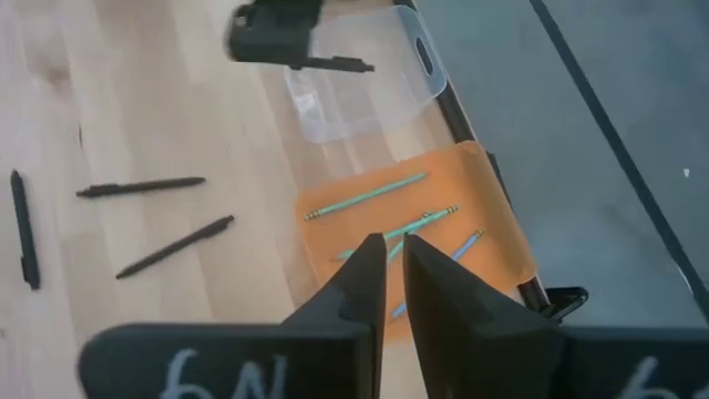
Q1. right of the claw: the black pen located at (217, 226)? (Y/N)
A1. N

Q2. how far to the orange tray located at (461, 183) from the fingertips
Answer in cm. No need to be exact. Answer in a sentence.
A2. From the end effector fingertips to the orange tray located at (461, 183) it is 42 cm.

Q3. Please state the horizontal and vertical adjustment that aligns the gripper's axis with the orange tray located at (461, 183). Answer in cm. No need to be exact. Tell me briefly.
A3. Move 14 cm to the right and 10 cm down.

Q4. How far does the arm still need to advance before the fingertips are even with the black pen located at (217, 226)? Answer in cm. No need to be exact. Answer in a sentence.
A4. Measured along the approach axis, the fingertips are short of the black pen located at (217, 226) by 30 cm.

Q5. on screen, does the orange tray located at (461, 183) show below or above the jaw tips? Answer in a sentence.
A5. The orange tray located at (461, 183) appears above the jaw tips in the photo.

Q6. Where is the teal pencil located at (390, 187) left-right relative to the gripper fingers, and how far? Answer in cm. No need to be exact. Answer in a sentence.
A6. Lining my fingers up with the teal pencil located at (390, 187) takes a sideways move of 4 cm to the right.

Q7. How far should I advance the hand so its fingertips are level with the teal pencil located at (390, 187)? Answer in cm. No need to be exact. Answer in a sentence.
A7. The teal pencil located at (390, 187) lies ahead of the gripper tips, along the gripper axis, by 37 cm.

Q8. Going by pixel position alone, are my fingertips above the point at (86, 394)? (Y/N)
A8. Y.

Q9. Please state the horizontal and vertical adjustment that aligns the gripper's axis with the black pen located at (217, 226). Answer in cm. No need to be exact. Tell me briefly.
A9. Shift 18 cm to the left and 13 cm down.

